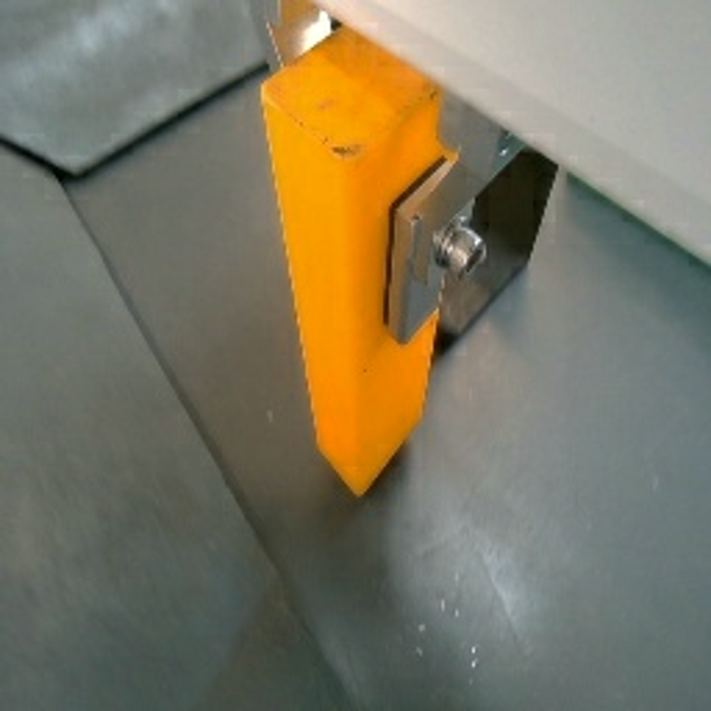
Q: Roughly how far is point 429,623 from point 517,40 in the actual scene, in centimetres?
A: roughly 19.2 cm
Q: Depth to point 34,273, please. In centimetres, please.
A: 25.4 cm from the camera.
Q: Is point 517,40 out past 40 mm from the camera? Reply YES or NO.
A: YES.
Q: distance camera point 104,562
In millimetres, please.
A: Its depth is about 164 mm.
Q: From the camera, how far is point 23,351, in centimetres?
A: That's 21.1 cm.
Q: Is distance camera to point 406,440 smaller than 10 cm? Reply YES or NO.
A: NO.
